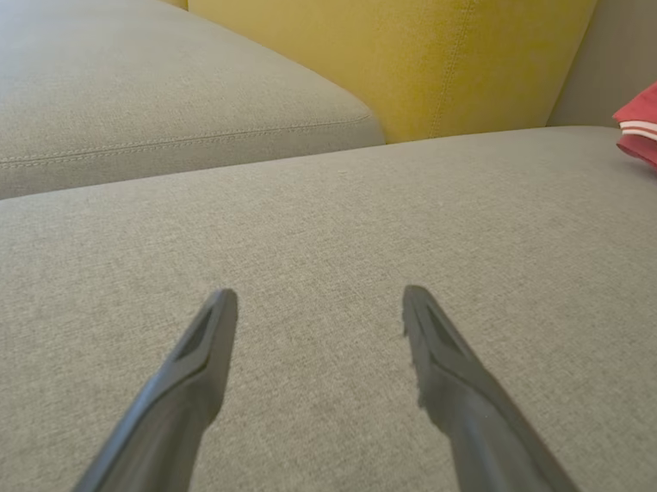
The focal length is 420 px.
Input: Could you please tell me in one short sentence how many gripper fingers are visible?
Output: Two gripper fingers are visible.
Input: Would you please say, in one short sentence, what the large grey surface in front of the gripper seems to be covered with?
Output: It seems to be covered with woven fabric.
Input: Not the pixel distance, the real one: how far is the grey fabric sofa seat @ (x=317, y=220) from pixel (x=496, y=47)? Round it.
Output: 49 cm
Input: Is pixel (x=450, y=187) nearer to the point the photo was taken from than pixel (x=275, y=390)? True or false?
Output: false
Input: Is pixel (x=496, y=47) out past 87 cm from the camera? True or false?
Output: false
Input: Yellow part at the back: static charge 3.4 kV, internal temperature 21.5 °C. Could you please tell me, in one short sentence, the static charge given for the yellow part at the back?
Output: The static charge given for the yellow part is 3.4 kV.
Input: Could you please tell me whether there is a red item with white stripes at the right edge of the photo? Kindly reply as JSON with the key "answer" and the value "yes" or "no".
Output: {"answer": "yes"}
Input: What's the camera's distance to the grey fabric sofa seat @ (x=317, y=220)? Round it.
Output: 26 cm
